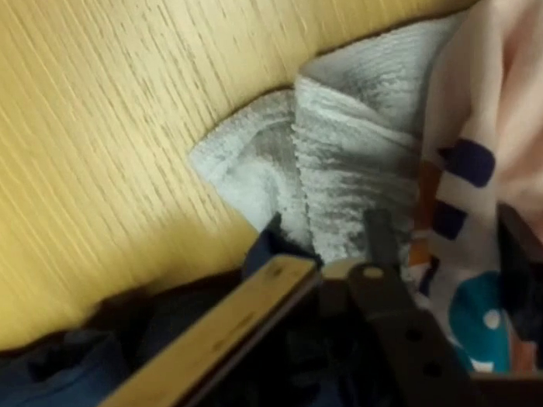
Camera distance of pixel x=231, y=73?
approximately 21.9 centimeters
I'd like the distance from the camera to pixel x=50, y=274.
approximately 28.0 centimeters
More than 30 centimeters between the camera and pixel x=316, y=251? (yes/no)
no
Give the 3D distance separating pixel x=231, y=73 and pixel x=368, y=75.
approximately 5.3 centimeters
